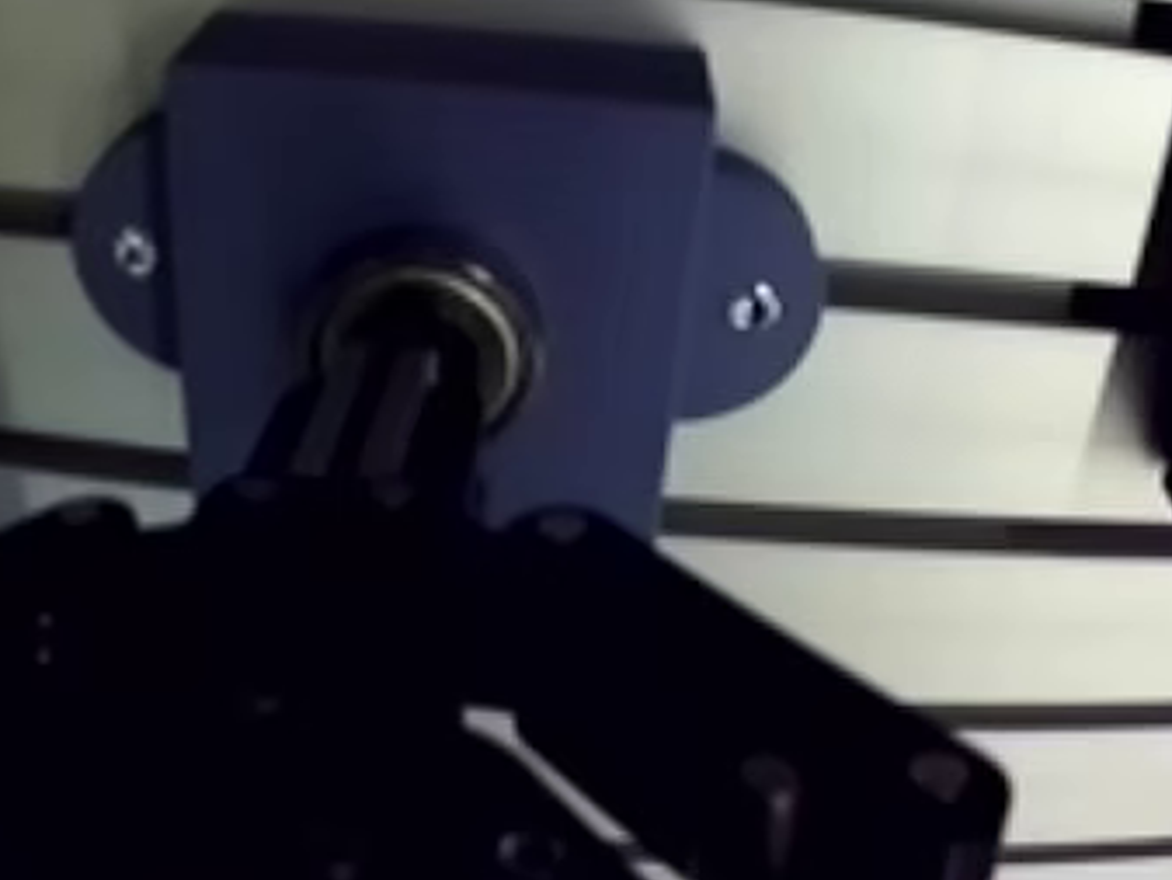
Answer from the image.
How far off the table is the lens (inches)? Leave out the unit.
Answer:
7.4
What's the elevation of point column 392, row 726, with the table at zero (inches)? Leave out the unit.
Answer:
4.7
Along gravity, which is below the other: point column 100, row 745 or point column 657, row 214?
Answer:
point column 657, row 214
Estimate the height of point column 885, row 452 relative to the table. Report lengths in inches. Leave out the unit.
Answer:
0.0
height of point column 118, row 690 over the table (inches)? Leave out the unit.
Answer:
4.6
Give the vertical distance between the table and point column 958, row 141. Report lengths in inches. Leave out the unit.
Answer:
0.0
